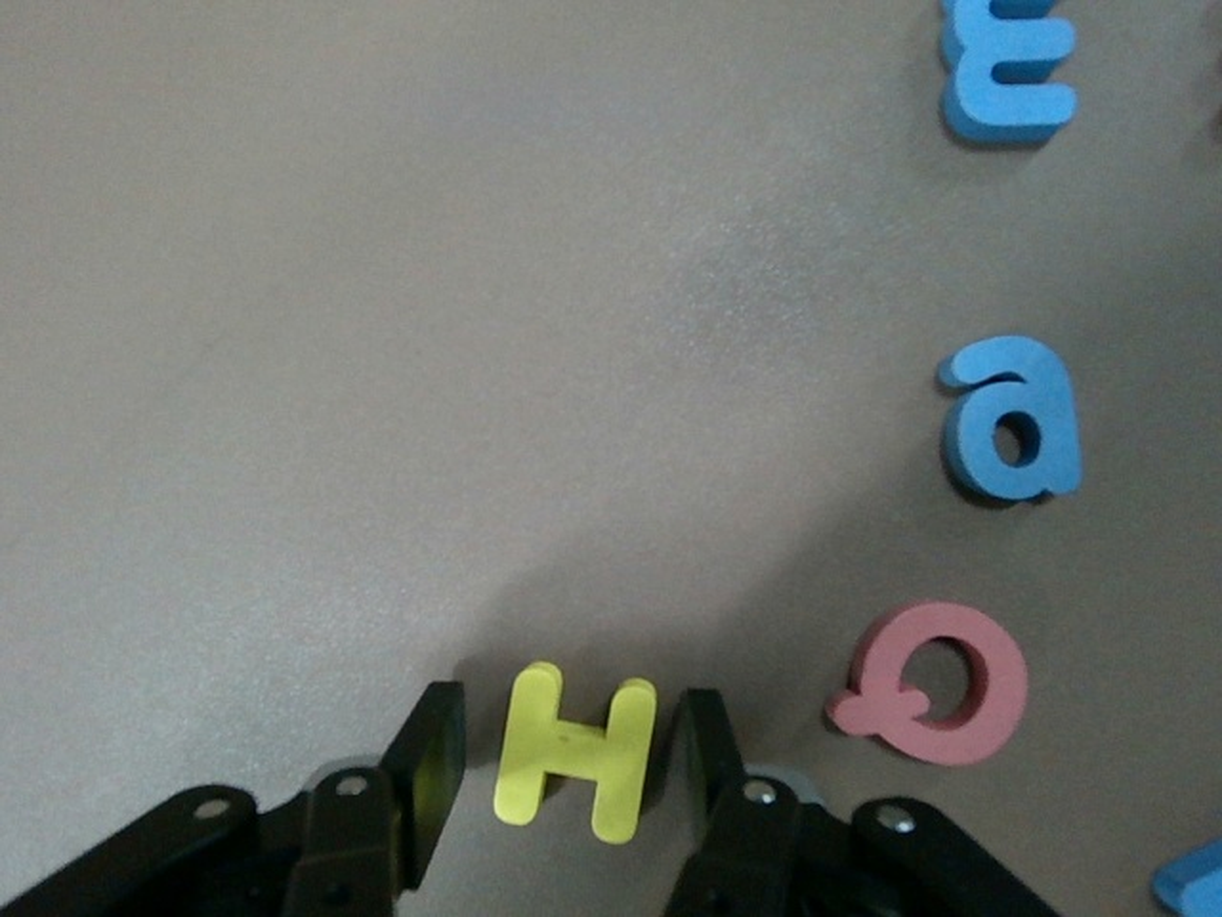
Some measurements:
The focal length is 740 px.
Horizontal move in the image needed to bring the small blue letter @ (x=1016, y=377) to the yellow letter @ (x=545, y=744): left.
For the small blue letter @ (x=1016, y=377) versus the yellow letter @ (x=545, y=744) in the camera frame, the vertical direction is up.
